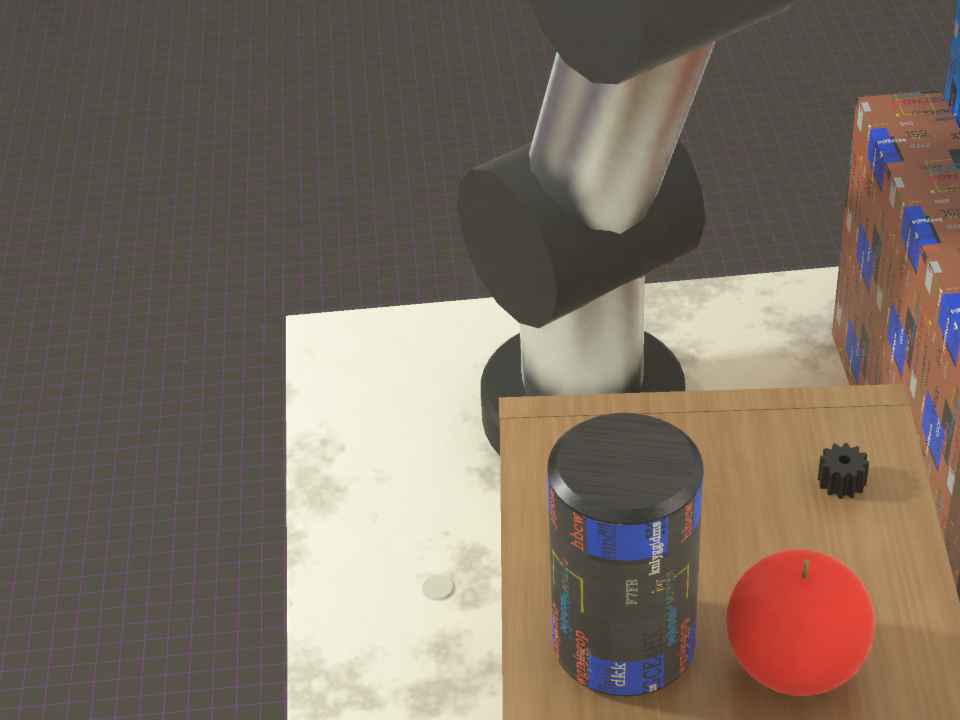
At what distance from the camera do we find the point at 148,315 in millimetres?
2772

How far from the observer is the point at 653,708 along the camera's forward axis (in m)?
0.829

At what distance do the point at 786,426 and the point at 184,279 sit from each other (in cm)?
197.7

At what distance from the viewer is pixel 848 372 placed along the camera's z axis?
4.117 feet

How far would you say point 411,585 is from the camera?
1.139 m

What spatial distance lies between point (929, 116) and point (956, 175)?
0.063 meters

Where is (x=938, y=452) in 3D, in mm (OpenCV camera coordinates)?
(263, 53, 1052)

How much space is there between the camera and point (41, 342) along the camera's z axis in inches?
107.74

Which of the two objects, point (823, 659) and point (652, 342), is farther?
point (652, 342)

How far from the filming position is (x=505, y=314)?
1.329m

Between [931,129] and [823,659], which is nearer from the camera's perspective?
[823,659]

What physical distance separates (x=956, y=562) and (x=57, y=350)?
1912 millimetres

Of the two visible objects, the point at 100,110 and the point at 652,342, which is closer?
the point at 652,342

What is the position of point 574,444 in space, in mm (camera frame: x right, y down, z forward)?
(40, 36, 784)

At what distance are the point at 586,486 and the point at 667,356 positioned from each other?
47.9cm

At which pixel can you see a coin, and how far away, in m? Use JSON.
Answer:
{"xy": [437, 587], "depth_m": 1.134}

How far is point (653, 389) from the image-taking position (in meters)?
1.210

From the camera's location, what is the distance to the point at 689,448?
77.9cm
